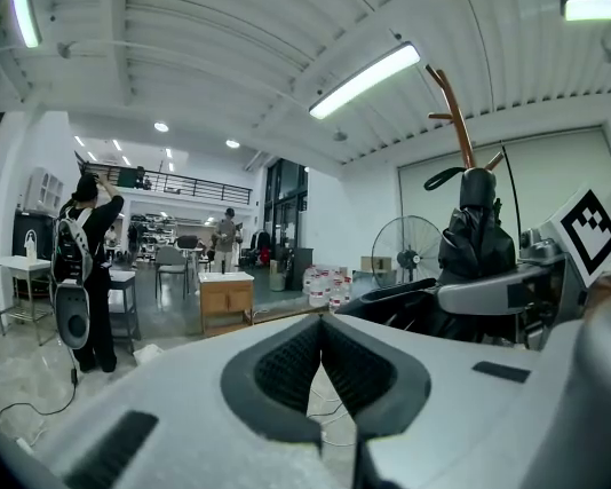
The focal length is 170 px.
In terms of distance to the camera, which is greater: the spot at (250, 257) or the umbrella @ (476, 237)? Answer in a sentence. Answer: For the spot at (250, 257) versus the umbrella @ (476, 237), the deeper object is the spot at (250, 257).
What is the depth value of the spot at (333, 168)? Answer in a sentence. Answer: In camera coordinates, the spot at (333, 168) has a depth of 3.27 metres.
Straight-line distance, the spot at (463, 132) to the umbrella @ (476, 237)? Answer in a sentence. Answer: The spot at (463, 132) and the umbrella @ (476, 237) are 0.45 metres apart.
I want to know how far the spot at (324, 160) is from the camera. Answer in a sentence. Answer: The spot at (324, 160) appears at a camera distance of 3.09 metres.
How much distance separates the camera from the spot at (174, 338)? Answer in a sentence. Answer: The distance between the lens and the spot at (174, 338) is 1.66 metres.
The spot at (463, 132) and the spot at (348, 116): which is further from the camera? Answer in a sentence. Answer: Checking the spot at (463, 132) against the spot at (348, 116), the farther from the camera turns out to be the spot at (348, 116).
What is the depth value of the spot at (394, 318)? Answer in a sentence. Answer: Relative to the camera, the spot at (394, 318) sits at a depth of 0.16 metres.
